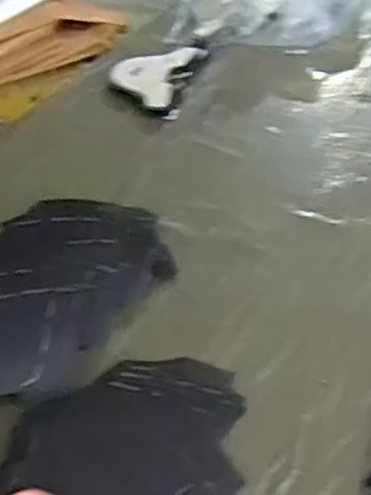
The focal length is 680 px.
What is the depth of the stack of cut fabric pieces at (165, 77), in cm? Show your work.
Edges: (201, 43), (161, 118)
Actual size ≈ 10.7 cm
Apparent size = √((201 − 161)² + (118 − 43)²) = 85 px
Distance = focal length × actual size ÷ apparent size = 680 × 10.7 ÷ 85 = 85.6 cm
